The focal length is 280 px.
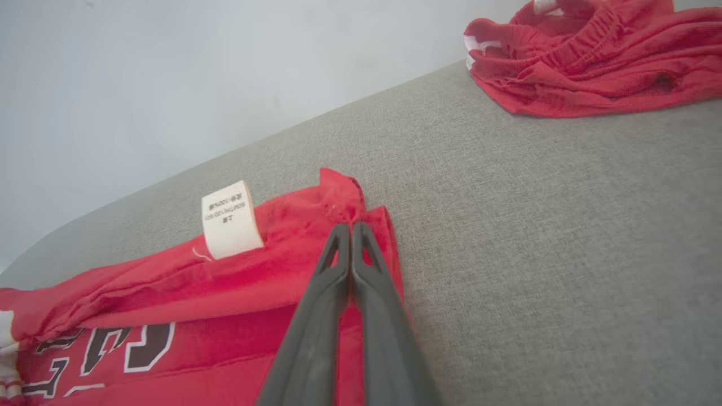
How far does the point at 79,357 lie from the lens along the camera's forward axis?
0.167m

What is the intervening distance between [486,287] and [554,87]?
0.147 meters

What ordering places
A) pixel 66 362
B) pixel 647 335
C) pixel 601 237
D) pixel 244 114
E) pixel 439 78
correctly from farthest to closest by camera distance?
pixel 244 114, pixel 439 78, pixel 66 362, pixel 601 237, pixel 647 335

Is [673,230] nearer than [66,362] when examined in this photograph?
Yes

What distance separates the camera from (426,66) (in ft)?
1.558

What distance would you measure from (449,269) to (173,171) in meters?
0.661

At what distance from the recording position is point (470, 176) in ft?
0.570

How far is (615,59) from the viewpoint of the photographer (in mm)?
172

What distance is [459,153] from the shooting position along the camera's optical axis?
19.2 cm

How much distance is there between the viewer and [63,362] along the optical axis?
0.170 meters

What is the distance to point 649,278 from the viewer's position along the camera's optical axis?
107mm

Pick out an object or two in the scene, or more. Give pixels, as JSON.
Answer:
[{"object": "label", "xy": [230, 220]}]

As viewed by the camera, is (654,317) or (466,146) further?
(466,146)

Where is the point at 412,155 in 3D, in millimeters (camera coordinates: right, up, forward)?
(39, 51, 208)

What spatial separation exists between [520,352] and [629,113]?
17.0cm

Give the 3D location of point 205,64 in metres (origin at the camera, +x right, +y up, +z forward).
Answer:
(-0.264, 0.272, 0.466)

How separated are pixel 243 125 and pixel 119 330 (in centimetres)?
45.8

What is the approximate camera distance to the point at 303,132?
0.327 metres
